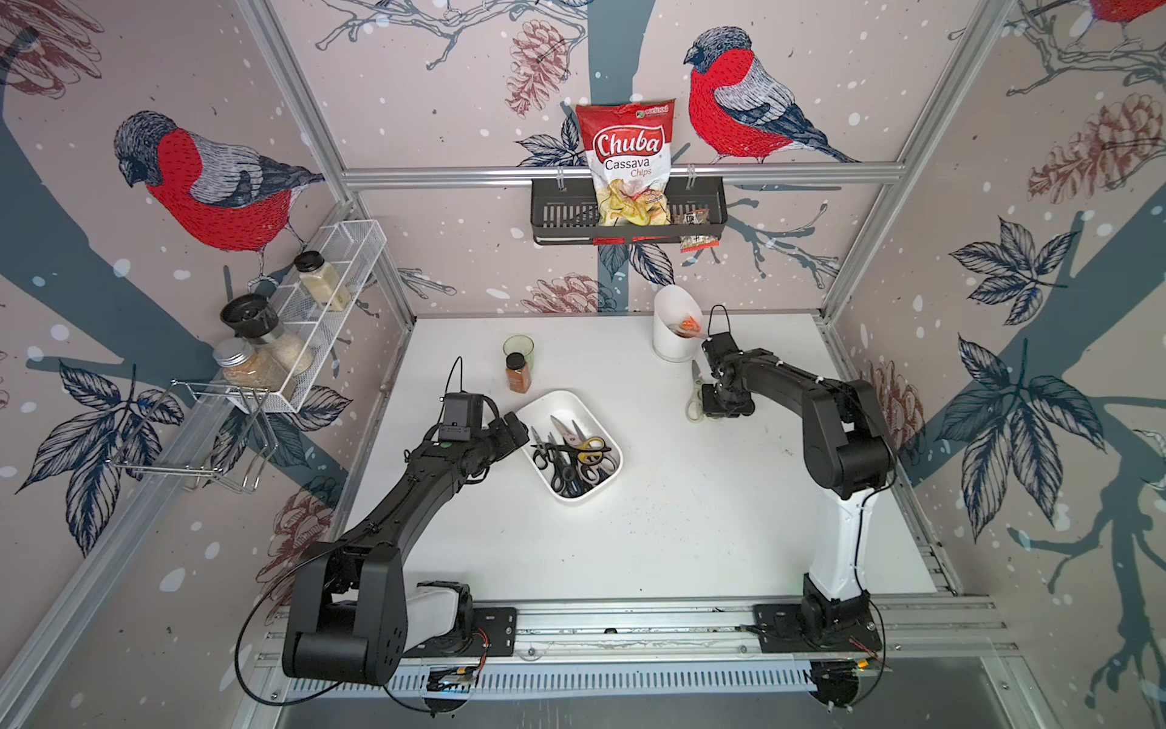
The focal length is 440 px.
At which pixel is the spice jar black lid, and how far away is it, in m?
(320, 277), 0.744 m
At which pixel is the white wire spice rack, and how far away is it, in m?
(311, 312), 0.806 m
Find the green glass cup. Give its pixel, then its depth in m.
(515, 344), 1.096 m
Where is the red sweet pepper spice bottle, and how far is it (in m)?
(518, 372), 1.014 m
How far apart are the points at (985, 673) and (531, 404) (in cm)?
91.0
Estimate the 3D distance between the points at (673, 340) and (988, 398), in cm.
58.2
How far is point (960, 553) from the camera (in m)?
0.845
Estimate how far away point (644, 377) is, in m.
1.098
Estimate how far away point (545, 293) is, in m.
1.236
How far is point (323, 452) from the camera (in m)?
0.910
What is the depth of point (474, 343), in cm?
116.9
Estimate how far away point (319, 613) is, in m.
0.415
